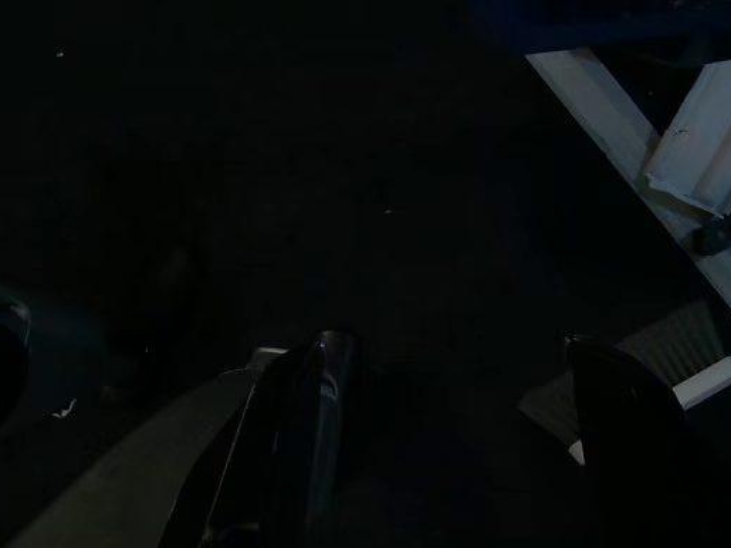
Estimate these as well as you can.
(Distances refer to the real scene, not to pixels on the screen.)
Q: Any idea how far the spot at pixel (595, 131) is from the spot at pixel (379, 186)? Round it.
A: 26 cm
Q: If you stretched a string from the spot at pixel (288, 71) straight to the spot at pixel (686, 207), how long would it be? Round it.
A: 48 cm
Q: Estimate the camera's range to the spot at pixel (288, 71). Round it.
A: 66 cm
Q: Tell me the distance from the viewpoint to the spot at pixel (338, 209). Round it.
A: 66 cm
Q: What is the distance between the camera and the spot at pixel (686, 207)? Round it.
A: 66 cm
Q: Report the depth value at the spot at pixel (653, 355). Round it.
A: 68 cm
